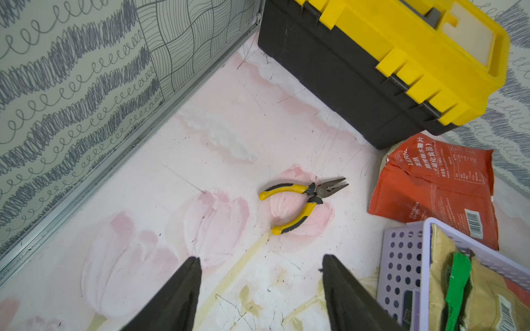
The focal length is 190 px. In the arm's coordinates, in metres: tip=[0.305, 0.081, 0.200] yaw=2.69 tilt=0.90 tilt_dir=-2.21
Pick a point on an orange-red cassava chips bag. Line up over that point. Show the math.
Orange-red cassava chips bag: pixel (435, 181)
Where the gripper would land: (232, 254)
Gap right in the picture ≈ 0.375 m
Gap up in the picture ≈ 0.115 m
Picture right, in the arm's axes = (cos(yaw), sin(yaw)) = (cos(2.69), sin(2.69)) = (-0.900, 0.436)
Picture up, in the arm's axes = (-sin(yaw), cos(yaw)) = (-0.436, -0.900)
Move = gap right · picture right + gap up · picture up = 0.375 · (-0.900, 0.436) + 0.115 · (-0.436, -0.900) = (-0.388, 0.060) m
Target = tip + move = (0.305, 0.081) + (-0.388, 0.060) = (-0.083, 0.141) m
Distance to move = √((-0.388)² + 0.060²) = 0.393 m
Lined up to begin with (within 0.02 m)? 0.393 ≥ 0.02, so no
